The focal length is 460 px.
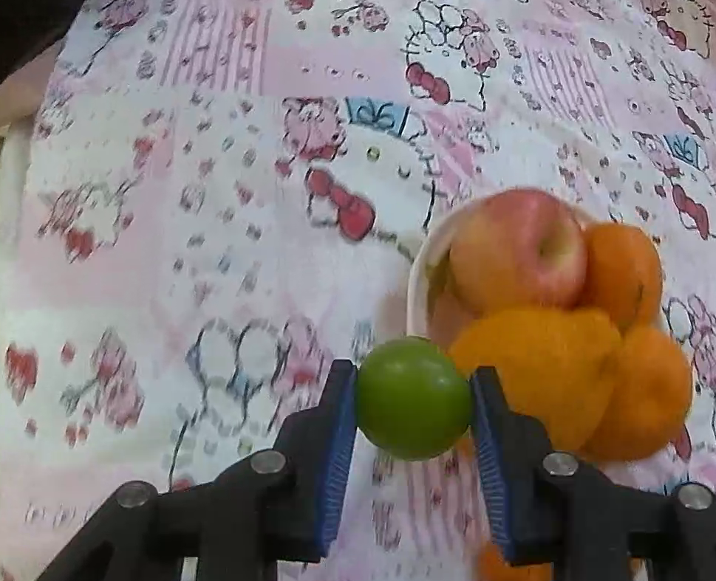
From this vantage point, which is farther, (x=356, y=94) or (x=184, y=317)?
(x=356, y=94)

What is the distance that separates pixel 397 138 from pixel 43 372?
0.947ft

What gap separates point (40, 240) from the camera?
24.4 cm

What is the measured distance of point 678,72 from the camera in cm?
43.8

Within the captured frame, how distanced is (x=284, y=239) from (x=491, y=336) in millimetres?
140

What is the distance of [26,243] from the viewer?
0.793ft

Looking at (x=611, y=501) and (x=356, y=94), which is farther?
(x=356, y=94)

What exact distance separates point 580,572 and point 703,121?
590mm

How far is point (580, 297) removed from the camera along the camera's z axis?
24.6cm

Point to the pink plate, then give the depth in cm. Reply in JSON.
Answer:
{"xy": [420, 275], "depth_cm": 26.8}

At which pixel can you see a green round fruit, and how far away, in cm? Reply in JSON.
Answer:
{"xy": [412, 397], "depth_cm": 11.4}

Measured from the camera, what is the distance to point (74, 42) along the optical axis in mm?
268

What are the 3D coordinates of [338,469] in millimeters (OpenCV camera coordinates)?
(-5, 37, 90)

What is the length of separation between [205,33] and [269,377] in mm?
280

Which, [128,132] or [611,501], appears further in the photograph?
[128,132]

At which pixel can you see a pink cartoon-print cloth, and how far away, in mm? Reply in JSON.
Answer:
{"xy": [334, 83], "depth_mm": 336}

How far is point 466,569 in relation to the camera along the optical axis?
8.80 inches

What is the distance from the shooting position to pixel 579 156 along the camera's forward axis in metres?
0.357

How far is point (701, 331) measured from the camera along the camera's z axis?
0.307 m

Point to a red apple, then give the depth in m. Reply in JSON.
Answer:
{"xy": [516, 249], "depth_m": 0.230}

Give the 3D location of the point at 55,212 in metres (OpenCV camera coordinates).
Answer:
(-0.203, -0.047, 0.251)
